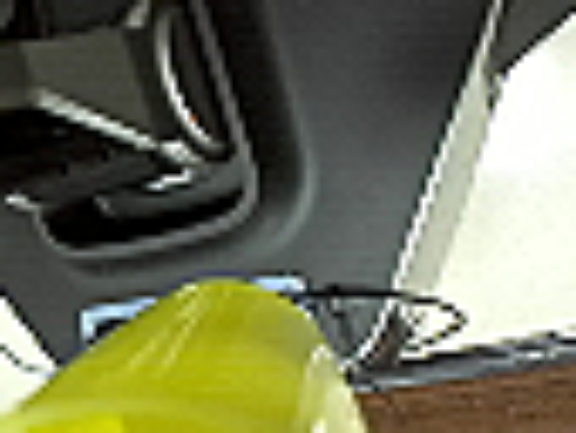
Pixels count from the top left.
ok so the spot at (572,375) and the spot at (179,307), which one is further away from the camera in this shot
the spot at (572,375)
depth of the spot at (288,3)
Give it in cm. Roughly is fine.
about 43 cm
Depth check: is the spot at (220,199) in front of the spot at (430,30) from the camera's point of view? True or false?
false
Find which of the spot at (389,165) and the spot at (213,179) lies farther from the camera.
the spot at (213,179)
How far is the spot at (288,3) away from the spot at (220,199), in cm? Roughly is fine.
about 17 cm
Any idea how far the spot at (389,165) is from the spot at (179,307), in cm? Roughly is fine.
about 28 cm
